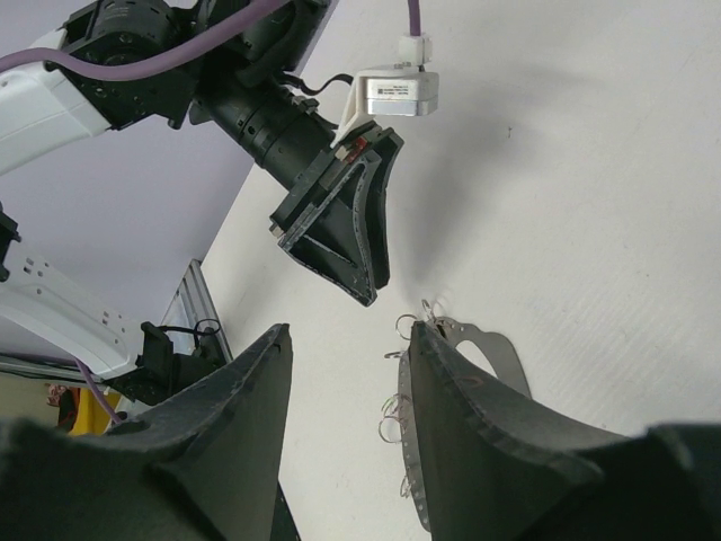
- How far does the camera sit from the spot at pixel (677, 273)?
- roughly 0.278m
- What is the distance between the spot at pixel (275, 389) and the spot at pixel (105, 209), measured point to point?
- roughly 0.818m
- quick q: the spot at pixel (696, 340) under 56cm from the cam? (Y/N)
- Y
